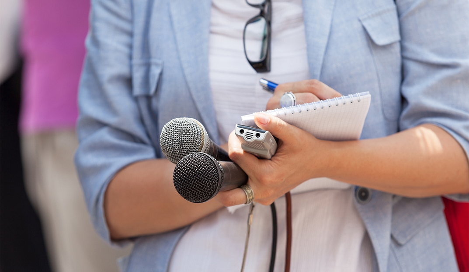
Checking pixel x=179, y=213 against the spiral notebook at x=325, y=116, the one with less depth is the spiral notebook at x=325, y=116.
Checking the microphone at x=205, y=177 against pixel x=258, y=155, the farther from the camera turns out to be pixel x=258, y=155.
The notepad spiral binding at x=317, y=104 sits 58.5 centimetres from the camera.
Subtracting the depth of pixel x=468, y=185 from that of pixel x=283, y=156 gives -13.6 centimetres.
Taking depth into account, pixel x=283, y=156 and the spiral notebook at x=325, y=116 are 6.4 centimetres apart.
